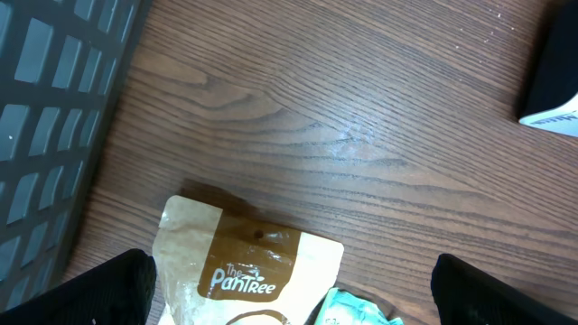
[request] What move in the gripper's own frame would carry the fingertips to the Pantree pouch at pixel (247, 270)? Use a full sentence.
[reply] The hand-frame displacement from the fingertips to the Pantree pouch at pixel (247, 270) is 32 millimeters to the left, 103 millimeters down and 97 millimeters forward.
